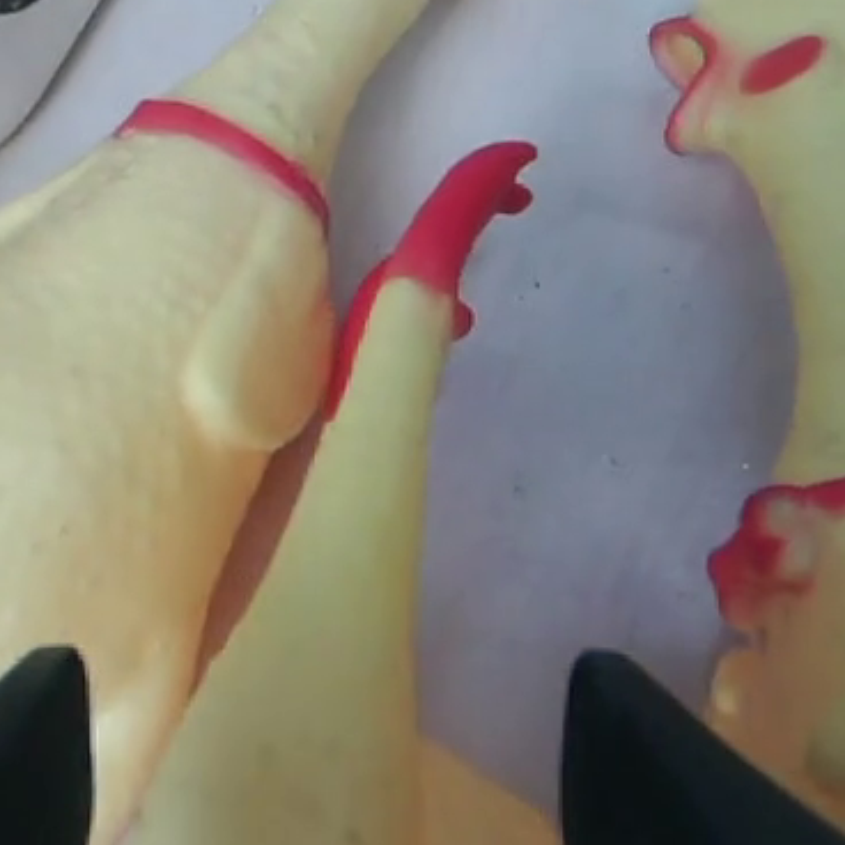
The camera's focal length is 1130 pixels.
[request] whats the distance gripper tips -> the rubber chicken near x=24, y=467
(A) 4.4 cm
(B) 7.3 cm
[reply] (B)
